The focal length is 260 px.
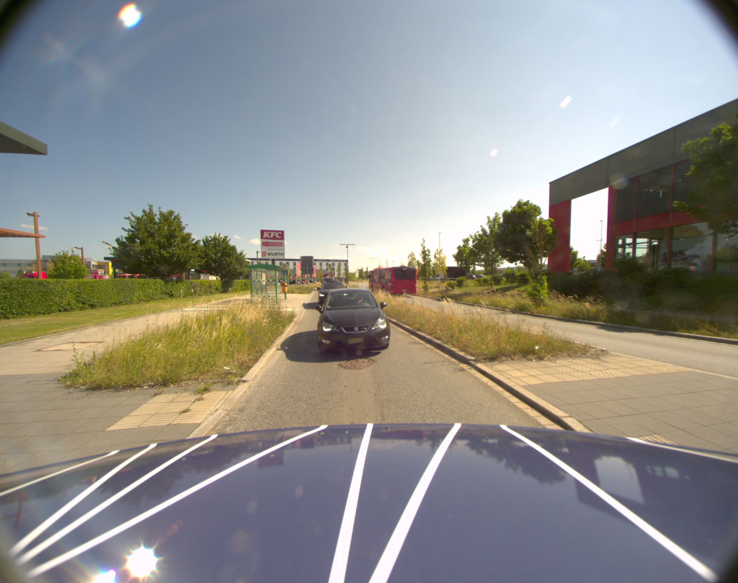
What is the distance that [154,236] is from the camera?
17.5 meters

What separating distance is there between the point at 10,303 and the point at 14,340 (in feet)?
13.4

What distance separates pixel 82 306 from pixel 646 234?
4087 centimetres

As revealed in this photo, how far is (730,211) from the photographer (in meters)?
10.8

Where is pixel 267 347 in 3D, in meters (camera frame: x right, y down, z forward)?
(-2.48, 1.28, 6.22)

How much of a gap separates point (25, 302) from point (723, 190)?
28.8 meters

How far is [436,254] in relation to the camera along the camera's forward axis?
4231 cm

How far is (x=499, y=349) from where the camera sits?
15.9 feet

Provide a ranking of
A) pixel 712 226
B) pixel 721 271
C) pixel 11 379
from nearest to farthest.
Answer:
pixel 11 379 < pixel 712 226 < pixel 721 271

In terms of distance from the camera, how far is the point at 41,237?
14756 mm

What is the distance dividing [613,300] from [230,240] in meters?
34.1

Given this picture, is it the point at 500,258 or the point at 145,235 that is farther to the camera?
the point at 500,258

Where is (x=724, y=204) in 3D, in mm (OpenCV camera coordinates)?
(15029, -3824, 10991)

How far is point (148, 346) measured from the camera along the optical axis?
5.36 m

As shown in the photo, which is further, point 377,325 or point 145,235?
point 145,235

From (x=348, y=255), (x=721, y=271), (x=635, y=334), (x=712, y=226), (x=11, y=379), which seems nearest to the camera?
(x=11, y=379)

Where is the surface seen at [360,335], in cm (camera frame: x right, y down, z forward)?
(-21, 85, 540)

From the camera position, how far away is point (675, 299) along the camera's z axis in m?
13.5

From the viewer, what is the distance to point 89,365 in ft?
15.0

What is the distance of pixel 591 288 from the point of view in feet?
55.4

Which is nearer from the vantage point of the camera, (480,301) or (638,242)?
(480,301)

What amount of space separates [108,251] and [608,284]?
33.0 m

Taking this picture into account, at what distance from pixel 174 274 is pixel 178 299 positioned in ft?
6.07
